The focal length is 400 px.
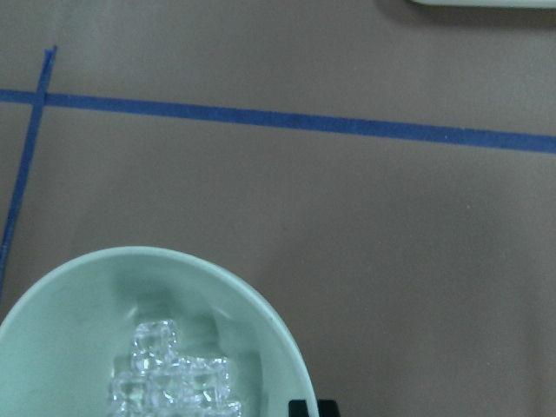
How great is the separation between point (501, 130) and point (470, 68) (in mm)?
41

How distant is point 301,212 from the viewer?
9.52 inches

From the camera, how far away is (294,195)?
24.4cm

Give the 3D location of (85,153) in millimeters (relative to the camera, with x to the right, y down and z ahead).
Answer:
(-135, -38, 281)

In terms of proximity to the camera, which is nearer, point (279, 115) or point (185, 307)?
point (185, 307)

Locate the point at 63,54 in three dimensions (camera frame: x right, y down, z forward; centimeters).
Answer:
(-16.0, -11.4, 29.7)

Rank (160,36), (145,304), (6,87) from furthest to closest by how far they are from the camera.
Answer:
(6,87)
(160,36)
(145,304)

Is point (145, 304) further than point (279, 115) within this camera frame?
No

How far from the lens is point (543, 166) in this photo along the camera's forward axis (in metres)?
0.22

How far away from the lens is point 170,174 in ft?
0.87

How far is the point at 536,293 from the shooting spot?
208mm

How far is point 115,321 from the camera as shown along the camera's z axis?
0.20 meters

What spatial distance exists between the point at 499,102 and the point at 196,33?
196 millimetres

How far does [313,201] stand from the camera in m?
0.24

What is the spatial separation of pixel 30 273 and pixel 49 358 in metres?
0.12

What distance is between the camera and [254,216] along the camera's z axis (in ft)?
0.81

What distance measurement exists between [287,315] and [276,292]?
0.048 feet

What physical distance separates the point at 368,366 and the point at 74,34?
0.31 meters

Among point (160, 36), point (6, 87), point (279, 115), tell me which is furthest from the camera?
point (6, 87)

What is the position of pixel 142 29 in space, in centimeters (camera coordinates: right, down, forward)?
(-9.7, -12.6, 28.5)

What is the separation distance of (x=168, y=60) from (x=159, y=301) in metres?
0.17

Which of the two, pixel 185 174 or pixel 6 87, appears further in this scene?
pixel 6 87

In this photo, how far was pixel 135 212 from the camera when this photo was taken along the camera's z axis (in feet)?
0.87
